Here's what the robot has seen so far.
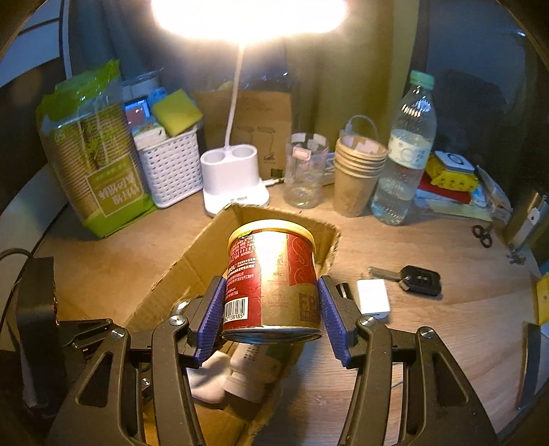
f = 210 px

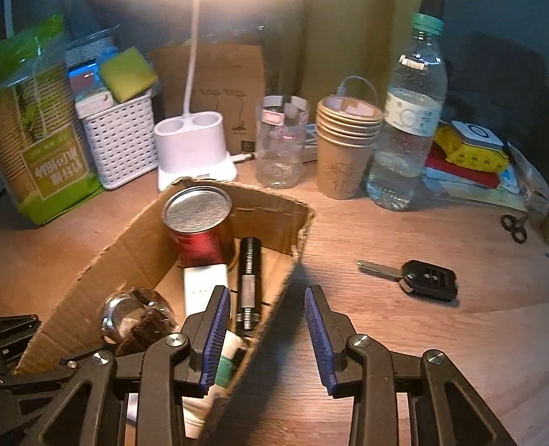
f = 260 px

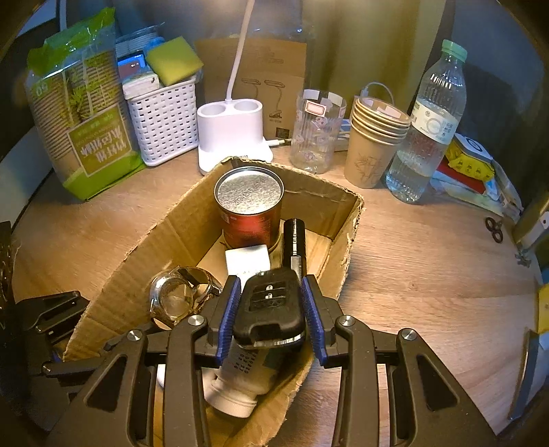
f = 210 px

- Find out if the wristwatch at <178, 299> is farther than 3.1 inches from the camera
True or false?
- True
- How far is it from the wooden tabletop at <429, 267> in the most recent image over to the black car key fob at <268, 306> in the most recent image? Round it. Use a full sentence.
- Taking depth into account, the wooden tabletop at <429, 267> in the most recent image and the black car key fob at <268, 306> in the most recent image are 8 inches apart.
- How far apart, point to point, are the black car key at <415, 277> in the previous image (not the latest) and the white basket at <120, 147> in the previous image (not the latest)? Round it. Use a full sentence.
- The segment joining the black car key at <415, 277> in the previous image (not the latest) and the white basket at <120, 147> in the previous image (not the latest) has a length of 15 inches.
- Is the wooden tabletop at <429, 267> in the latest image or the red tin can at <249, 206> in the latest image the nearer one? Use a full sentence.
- Looking at the wooden tabletop at <429, 267> in the latest image and the red tin can at <249, 206> in the latest image, the camera sits closer to the red tin can.
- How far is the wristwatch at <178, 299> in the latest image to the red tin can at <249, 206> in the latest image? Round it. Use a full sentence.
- Measured point to point, the wristwatch at <178, 299> in the latest image and the red tin can at <249, 206> in the latest image are 4 inches apart.
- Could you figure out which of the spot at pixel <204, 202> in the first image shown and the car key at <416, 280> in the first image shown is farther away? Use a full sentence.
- Of the spot at pixel <204, 202> in the first image shown and the car key at <416, 280> in the first image shown, the one with the larger depth is the spot at pixel <204, 202> in the first image shown.
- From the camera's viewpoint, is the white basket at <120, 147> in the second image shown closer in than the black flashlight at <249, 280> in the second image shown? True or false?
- False
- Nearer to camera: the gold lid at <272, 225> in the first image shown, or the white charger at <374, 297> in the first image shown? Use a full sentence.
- Out of the gold lid at <272, 225> in the first image shown and the white charger at <374, 297> in the first image shown, closest to the camera is the gold lid.
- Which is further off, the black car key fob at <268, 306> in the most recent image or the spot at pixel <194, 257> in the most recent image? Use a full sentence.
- Ranking the black car key fob at <268, 306> in the most recent image and the spot at pixel <194, 257> in the most recent image by depth, the farther comes out as the spot at pixel <194, 257> in the most recent image.
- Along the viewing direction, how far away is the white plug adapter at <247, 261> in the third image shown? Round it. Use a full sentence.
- The distance between the lens and the white plug adapter at <247, 261> in the third image shown is 6 inches.
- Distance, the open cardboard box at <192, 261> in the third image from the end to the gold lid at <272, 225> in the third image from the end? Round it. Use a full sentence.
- The open cardboard box at <192, 261> in the third image from the end and the gold lid at <272, 225> in the third image from the end are 5 inches apart.
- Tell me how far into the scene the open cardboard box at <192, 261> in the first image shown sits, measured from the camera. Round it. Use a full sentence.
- The range from the camera to the open cardboard box at <192, 261> in the first image shown is 8 inches.
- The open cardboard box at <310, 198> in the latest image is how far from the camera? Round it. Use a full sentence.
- The open cardboard box at <310, 198> in the latest image sits 8 inches from the camera.
